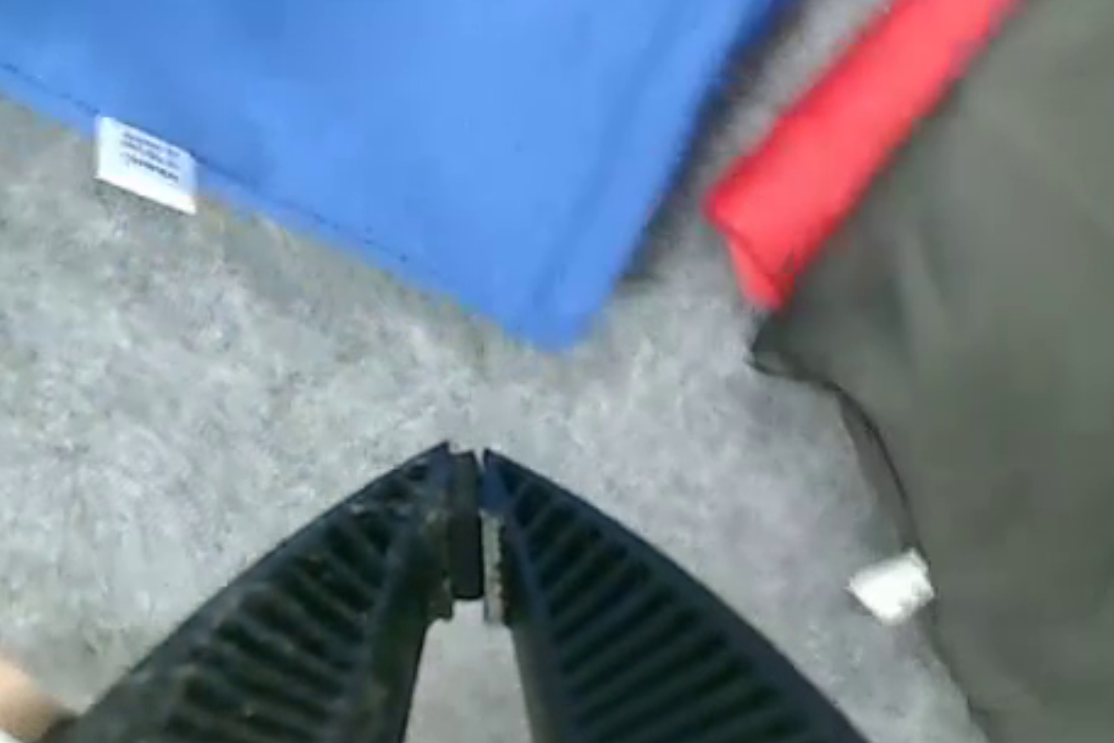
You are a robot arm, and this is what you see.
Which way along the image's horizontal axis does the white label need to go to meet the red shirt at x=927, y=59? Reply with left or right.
Right

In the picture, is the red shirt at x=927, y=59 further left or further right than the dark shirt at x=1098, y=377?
Left

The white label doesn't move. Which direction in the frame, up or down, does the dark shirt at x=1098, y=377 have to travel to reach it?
Up

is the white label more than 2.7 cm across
No

